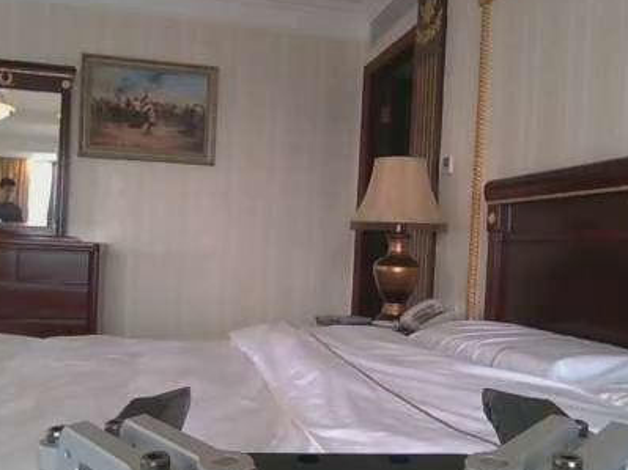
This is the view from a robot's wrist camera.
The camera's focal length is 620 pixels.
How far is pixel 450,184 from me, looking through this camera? about 2.79 m
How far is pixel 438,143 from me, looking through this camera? about 2.94 m
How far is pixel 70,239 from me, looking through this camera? about 3.30 m
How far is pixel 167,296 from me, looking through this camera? about 3.75 m
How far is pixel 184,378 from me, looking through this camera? about 1.23 m
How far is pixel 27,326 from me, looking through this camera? about 3.12 m
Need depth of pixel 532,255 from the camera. about 2.09 m
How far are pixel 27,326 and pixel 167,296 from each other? about 0.86 m
